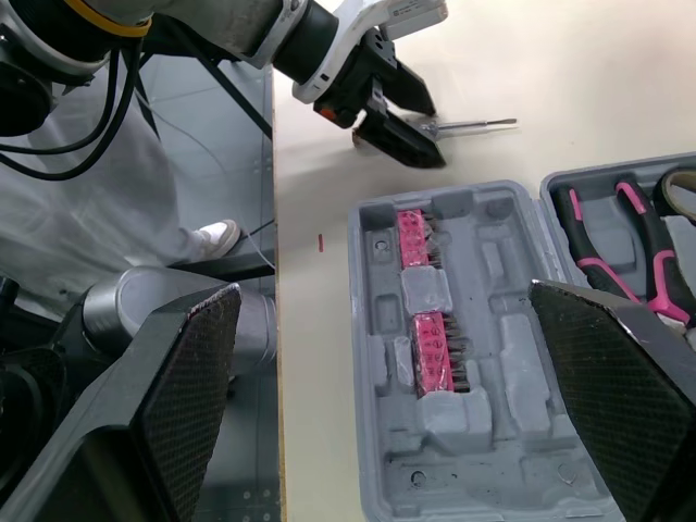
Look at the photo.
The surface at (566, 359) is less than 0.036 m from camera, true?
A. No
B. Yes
A
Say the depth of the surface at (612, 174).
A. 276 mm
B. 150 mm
A
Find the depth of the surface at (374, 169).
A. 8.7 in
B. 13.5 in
B
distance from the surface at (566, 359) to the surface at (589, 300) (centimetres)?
1.6 cm
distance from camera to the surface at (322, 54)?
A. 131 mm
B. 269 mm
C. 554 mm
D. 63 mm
B
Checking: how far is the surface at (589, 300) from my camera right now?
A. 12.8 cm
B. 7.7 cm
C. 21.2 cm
B
